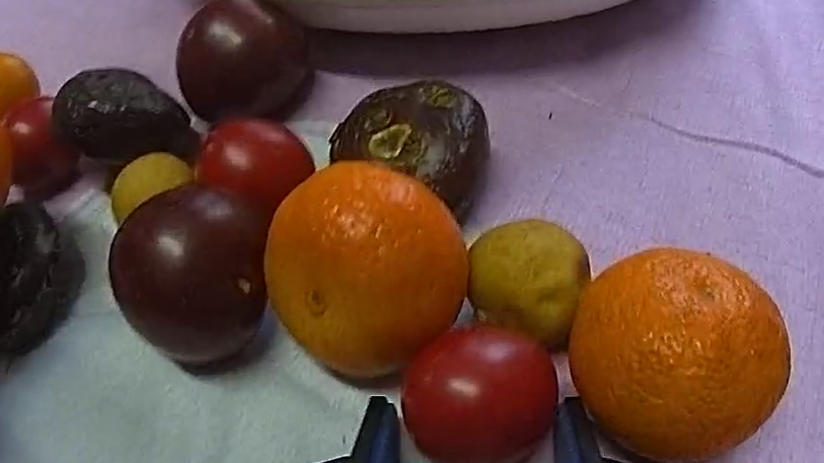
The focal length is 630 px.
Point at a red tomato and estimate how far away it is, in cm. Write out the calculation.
Pixel: (480, 397)
Opposite edges: (401, 384), (552, 418)
Size in pixels = √((552 - 401)² + (418 - 384)²) = 155 px
Actual size ≈ 2.9 cm
Depth = focal length × actual size / size in pixels = 630 × 2.9 / 155 = 11.8 cm
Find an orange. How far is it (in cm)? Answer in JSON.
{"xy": [680, 355], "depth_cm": 10.3}
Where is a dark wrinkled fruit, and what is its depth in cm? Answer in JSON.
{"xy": [14, 276], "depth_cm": 12.6}
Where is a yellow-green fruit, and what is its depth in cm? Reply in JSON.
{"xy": [528, 279], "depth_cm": 12.6}
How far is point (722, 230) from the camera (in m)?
0.161
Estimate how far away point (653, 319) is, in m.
0.108
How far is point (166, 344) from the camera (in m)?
0.121
